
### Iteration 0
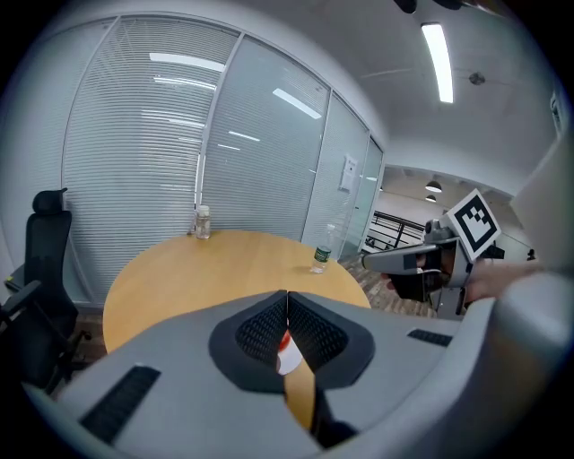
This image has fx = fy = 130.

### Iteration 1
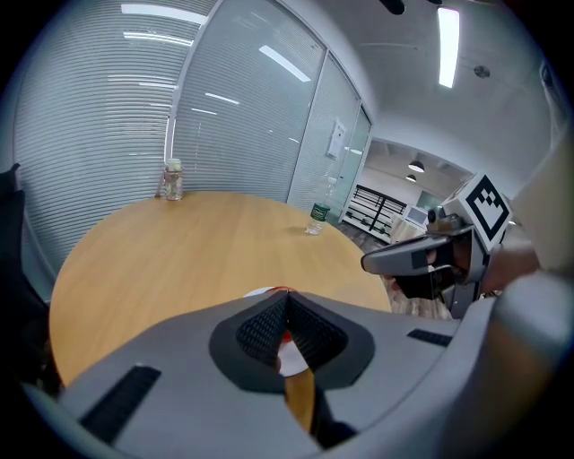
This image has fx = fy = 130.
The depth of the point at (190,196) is 0.6 m.
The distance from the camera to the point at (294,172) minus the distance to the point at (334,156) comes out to -0.4 m.
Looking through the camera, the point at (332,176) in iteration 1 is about 1.9 m away.
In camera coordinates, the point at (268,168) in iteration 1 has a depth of 1.1 m.
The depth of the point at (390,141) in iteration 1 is 2.2 m.
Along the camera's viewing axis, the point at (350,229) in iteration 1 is 2.9 m out.
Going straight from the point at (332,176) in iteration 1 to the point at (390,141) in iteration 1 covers 1.9 m.
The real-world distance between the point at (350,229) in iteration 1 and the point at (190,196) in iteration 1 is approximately 3.0 m.
